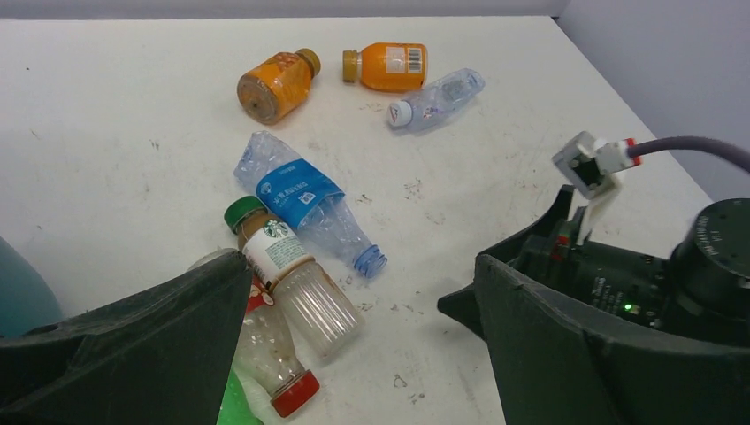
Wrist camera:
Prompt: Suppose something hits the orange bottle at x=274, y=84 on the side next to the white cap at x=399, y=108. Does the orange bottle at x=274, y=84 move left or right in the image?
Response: left

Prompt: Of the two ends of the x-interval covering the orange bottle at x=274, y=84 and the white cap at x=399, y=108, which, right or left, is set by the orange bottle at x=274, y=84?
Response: left

